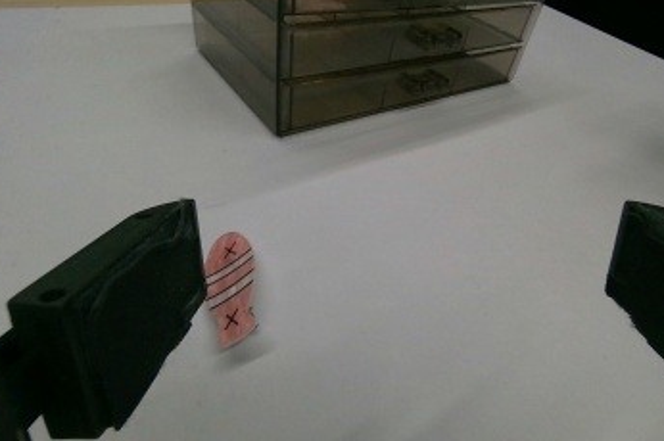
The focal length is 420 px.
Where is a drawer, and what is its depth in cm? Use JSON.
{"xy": [325, 48], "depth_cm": 23.2}
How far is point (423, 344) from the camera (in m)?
0.164
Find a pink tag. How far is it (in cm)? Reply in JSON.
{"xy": [229, 263], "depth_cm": 17.0}
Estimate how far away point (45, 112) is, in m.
0.228
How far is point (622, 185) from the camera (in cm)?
28.6
